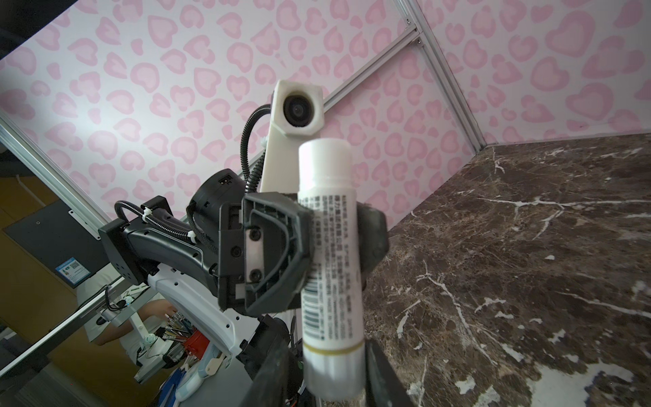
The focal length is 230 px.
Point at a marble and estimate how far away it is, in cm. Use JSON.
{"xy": [507, 294], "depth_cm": 33.1}
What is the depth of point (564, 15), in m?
0.418
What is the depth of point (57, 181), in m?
0.588
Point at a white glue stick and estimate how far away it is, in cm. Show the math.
Position in the image: (331, 294)
Opposite edges: (310, 270), (359, 268)
Apparent size = √((359 − 310)² + (270 − 268)²) = 49 px
Real size ≈ 1.9 cm
Depth = focal length × real size / apparent size = 230 × 1.9 / 49 = 8.9 cm
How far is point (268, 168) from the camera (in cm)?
16.9
